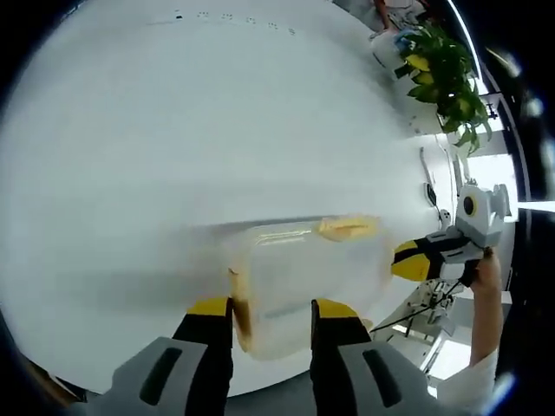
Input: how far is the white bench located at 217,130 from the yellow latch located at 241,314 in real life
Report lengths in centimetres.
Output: 15.9 cm
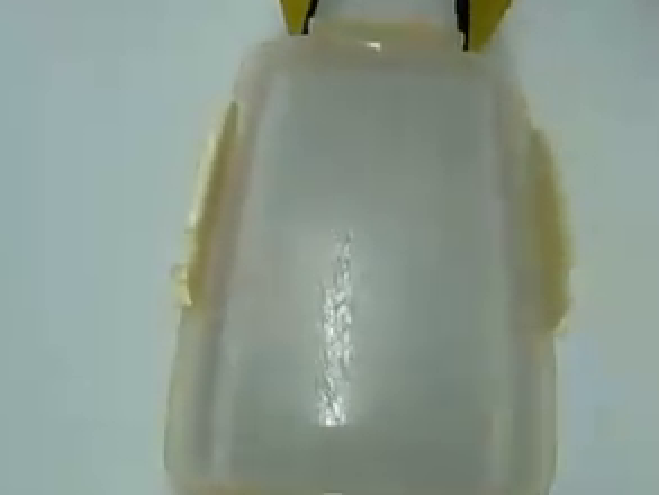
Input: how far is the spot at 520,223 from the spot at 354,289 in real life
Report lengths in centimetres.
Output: 6.0 cm
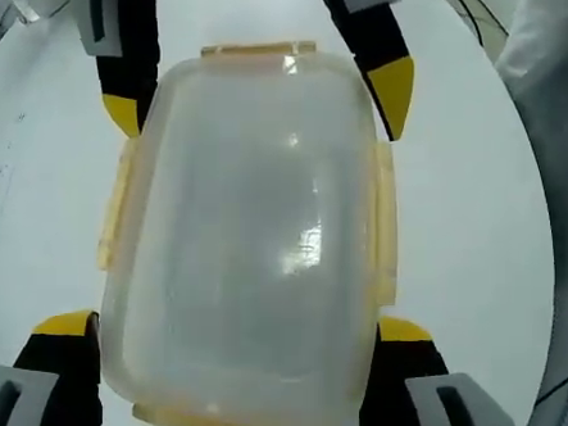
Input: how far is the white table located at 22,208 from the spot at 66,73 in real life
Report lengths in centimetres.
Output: 20.1 cm
